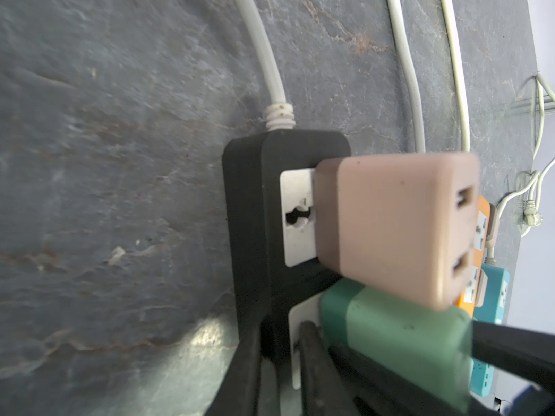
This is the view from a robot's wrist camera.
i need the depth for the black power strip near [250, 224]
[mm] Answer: ~90 mm
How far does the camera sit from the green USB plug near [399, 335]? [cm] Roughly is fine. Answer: ~7 cm
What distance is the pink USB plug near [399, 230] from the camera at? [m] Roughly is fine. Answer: ~0.07 m
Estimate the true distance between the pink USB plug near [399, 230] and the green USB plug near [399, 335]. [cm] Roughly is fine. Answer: ~3 cm
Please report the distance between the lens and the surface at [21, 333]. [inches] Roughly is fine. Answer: ~3 in
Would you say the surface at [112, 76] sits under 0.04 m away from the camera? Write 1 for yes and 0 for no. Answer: 0
